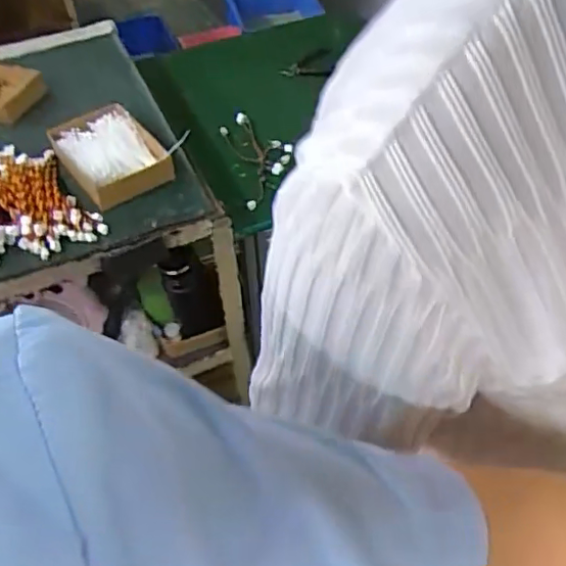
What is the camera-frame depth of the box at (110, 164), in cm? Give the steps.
Edges: (69, 173), (153, 135)
True size across the line of sight: about 15.8 cm
Size in the image = sqrt((153 - 69)^2 + (173 - 135)^2) = 92 px
Focal length: about 600 px
Depth = focal length * true size / size in the image = 600 * 15.8 / 92 = 103.0 cm
